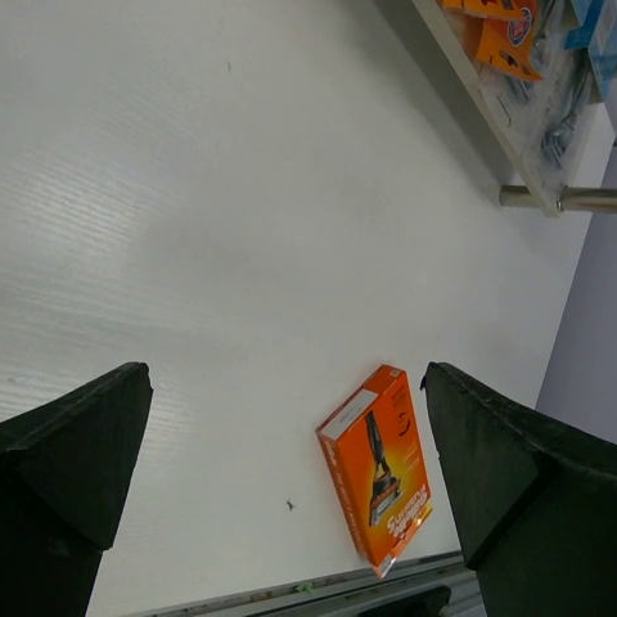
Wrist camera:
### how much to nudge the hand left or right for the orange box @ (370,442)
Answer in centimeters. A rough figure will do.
6 to the right

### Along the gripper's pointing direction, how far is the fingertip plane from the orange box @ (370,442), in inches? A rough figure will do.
4

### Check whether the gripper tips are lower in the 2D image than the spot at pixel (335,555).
no

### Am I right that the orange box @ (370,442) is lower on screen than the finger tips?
yes

